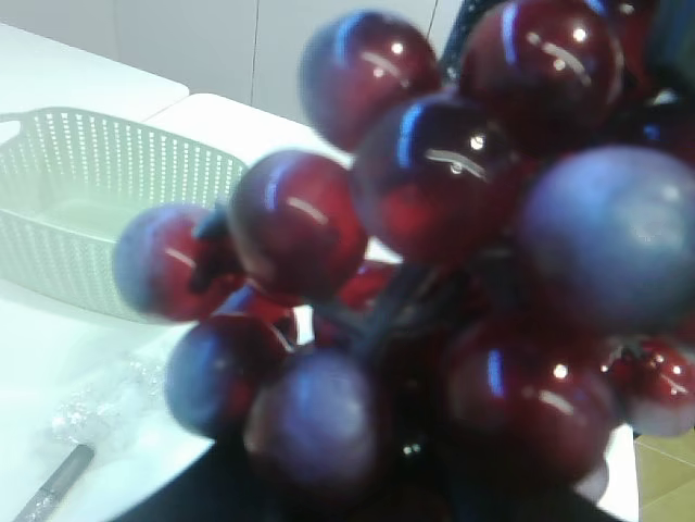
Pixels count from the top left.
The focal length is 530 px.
**Question:** The spot at pixel (x=465, y=436) is how far from the camera? Tell me briefly.
**Answer:** Its depth is about 7.9 cm.

**Question:** Please determine whether the spot at pixel (x=115, y=63) is closer to the camera than the spot at pixel (x=58, y=497). Yes or no?
**Answer:** no

**Question:** How far does the camera sit from the spot at pixel (x=188, y=78)? Tell me briefly.
**Answer:** Roughly 138.4 cm from the viewpoint.

**Question:** So which is further, the spot at pixel (x=508, y=464) or the spot at pixel (x=251, y=27)? Tell me briefly.
**Answer:** Farther: the spot at pixel (x=251, y=27)

**Question:** Guess how far the spot at pixel (x=231, y=125) is from the lens. Tell me briefly.
**Answer:** Roughly 70.6 cm.

**Question:** How long would a straight line from the spot at pixel (x=251, y=27) to the spot at pixel (x=58, y=497) be? Tell me briefly.
**Answer:** Straight line: 112.1 cm.

